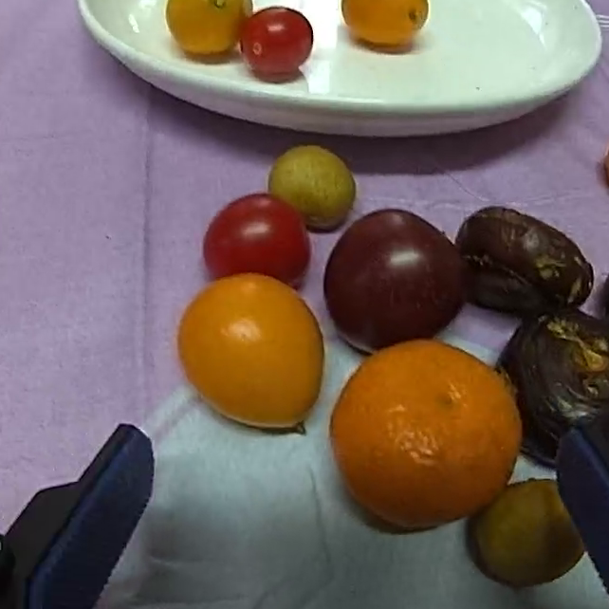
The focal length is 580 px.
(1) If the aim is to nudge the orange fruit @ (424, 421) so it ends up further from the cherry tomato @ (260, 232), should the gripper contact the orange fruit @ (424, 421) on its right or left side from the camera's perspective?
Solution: Left.
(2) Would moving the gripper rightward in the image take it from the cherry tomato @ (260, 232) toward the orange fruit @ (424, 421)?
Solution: Yes.
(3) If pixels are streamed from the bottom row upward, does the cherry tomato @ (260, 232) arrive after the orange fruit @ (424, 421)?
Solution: Yes.
